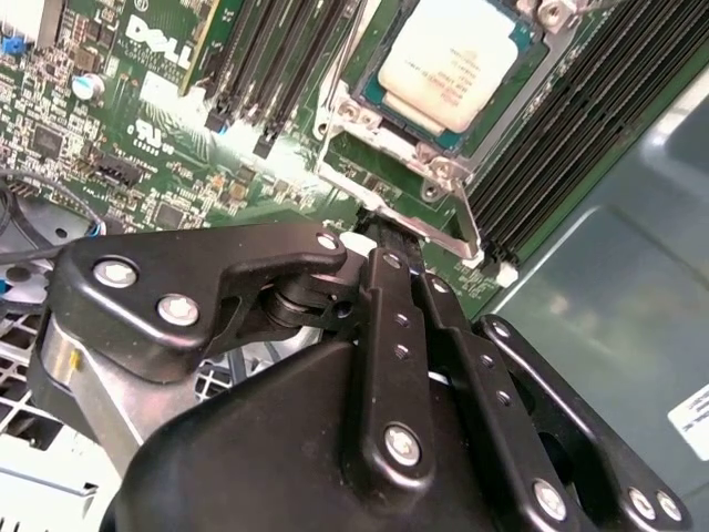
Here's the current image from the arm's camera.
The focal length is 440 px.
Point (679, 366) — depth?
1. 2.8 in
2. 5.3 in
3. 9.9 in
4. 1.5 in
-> 2
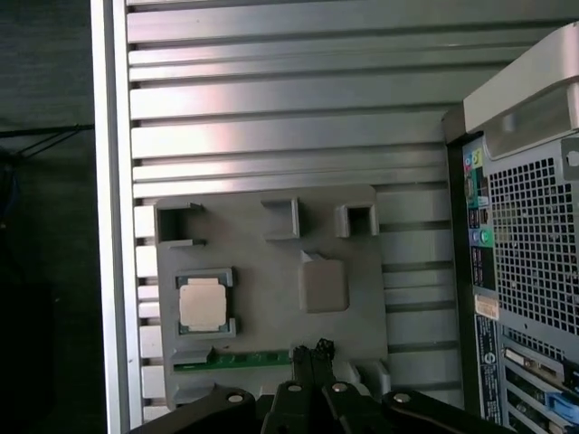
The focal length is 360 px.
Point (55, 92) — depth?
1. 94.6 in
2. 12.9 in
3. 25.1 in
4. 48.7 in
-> 4
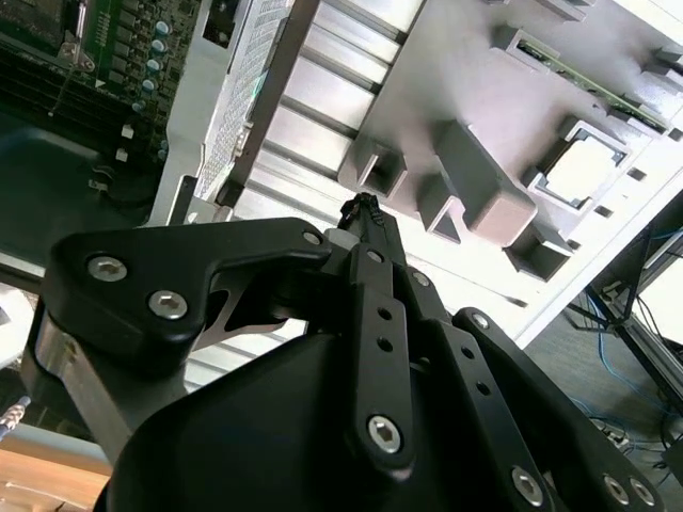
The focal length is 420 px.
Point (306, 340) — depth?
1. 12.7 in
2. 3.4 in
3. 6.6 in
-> 2
